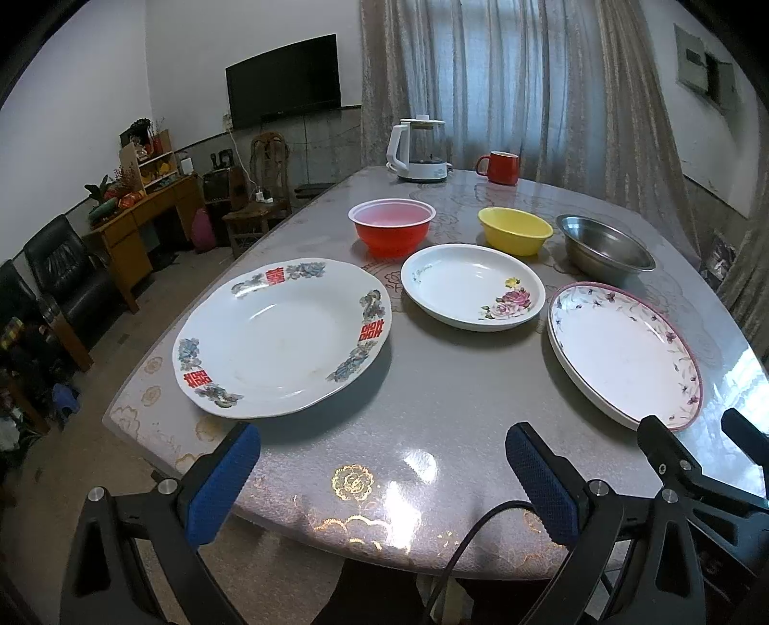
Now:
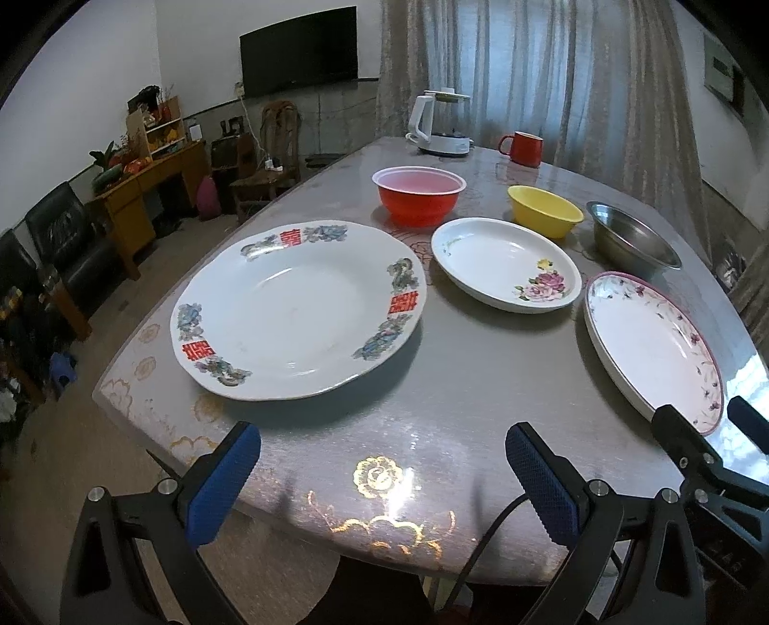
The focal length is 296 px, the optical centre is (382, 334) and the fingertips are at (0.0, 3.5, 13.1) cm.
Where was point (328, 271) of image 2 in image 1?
[307, 305]
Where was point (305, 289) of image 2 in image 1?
[289, 322]
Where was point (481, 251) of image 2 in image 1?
[449, 276]
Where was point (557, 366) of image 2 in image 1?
[522, 378]
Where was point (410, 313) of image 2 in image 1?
[376, 339]
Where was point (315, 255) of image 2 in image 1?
[297, 291]
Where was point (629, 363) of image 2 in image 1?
[596, 369]
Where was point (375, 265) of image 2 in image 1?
[348, 297]
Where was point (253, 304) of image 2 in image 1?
[245, 337]
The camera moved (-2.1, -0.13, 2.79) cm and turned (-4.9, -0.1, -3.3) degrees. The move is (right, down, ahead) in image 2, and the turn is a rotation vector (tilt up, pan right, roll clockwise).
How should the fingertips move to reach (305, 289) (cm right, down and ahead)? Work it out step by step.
In image 1: (289, 322)
Lens distortion: too large to triangulate
Depth by eye: about 24.3 cm
Right of the camera: about -6.5 cm
Down from the camera: about -3.8 cm
From the fingertips = (right, down, depth) - fingertips = (-6.5, -3.8, 24.3) - (0.0, 3.5, 13.1) = (-6.5, -7.3, 11.2) cm
Between the fingers? no
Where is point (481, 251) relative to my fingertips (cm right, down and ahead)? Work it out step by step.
In image 1: (449, 276)
Lens distortion: too large to triangulate
Depth by eye: about 29.2 cm
Right of the camera: about 10.4 cm
Down from the camera: about -8.8 cm
From the fingertips = (right, down, depth) - fingertips = (10.4, -8.8, 29.2) - (0.0, 3.5, 13.1) = (10.4, -12.3, 16.1) cm
Between the fingers? no
